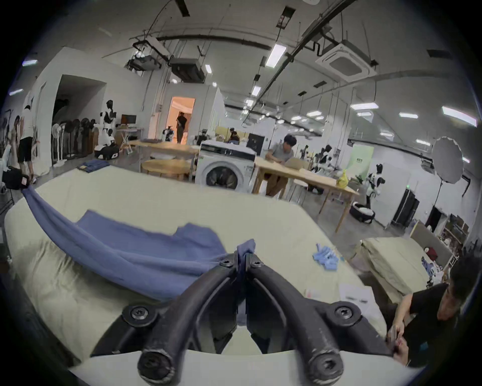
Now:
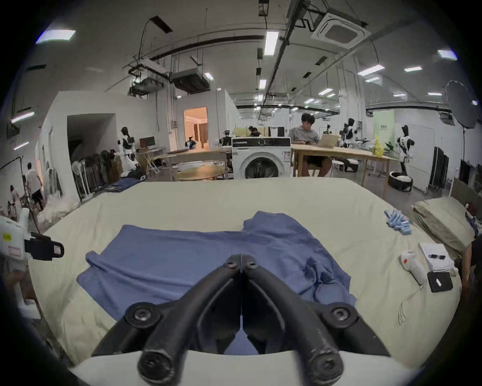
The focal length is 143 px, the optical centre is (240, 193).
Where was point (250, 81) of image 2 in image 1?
[246, 84]
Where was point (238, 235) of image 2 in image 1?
[168, 238]
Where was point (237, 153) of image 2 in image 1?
[203, 157]
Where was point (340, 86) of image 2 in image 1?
[330, 113]
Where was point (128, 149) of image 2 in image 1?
[108, 123]
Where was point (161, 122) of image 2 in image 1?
[147, 103]
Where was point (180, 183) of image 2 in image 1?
[143, 176]
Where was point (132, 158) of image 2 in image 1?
[110, 134]
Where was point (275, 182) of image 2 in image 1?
[225, 195]
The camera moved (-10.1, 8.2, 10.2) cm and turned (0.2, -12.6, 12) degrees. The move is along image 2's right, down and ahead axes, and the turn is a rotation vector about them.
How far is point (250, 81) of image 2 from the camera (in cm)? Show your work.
Match in image 1: (246, 84)
Lens distortion: too large to triangulate
Estimated depth ≈ 658.1 cm
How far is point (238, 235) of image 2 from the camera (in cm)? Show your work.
Match in image 1: (168, 238)
Lens distortion: too large to triangulate
Estimated depth ≈ 37.6 cm
